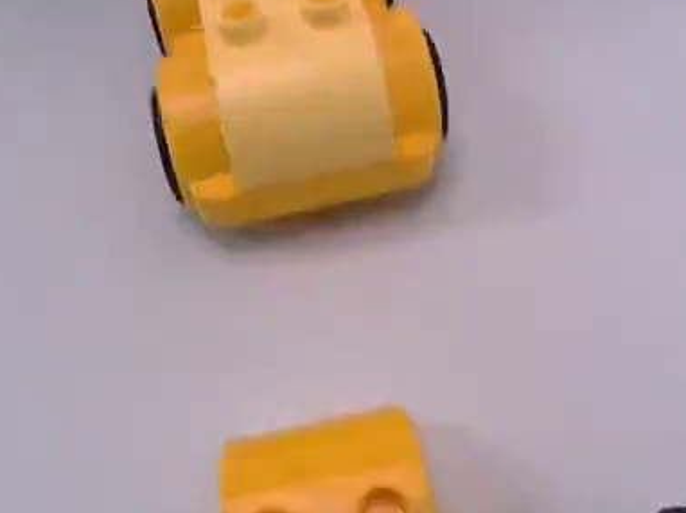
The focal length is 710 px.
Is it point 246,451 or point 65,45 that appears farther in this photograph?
point 65,45

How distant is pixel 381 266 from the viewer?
0.500 ft

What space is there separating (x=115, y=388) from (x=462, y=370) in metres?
0.07

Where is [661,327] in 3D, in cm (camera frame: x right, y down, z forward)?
(6.2, 1.4, 13.9)

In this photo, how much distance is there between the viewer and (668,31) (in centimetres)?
18.9

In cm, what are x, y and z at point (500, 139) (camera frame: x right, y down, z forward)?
(3.7, -2.8, 17.1)

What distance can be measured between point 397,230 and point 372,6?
48mm

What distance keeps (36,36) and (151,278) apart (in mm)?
104

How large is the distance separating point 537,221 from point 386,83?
0.149 feet

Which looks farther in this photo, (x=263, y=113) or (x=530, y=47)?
(x=530, y=47)

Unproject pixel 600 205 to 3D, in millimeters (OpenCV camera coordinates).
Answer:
(56, -11, 158)

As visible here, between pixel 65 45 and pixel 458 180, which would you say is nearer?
pixel 458 180

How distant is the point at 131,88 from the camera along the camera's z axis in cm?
19.3

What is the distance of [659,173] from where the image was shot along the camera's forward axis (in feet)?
0.53

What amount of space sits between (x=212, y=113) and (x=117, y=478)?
0.236 feet

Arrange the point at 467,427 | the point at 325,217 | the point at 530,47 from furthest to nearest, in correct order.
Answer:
the point at 530,47 → the point at 325,217 → the point at 467,427

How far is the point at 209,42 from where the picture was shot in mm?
139

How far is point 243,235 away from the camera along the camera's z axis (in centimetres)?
16.0

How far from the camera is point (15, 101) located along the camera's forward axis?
0.638 ft

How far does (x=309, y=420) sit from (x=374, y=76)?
67 millimetres

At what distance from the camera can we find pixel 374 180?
0.15 metres

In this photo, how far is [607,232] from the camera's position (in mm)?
153

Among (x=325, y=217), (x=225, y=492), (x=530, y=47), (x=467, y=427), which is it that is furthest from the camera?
(x=530, y=47)
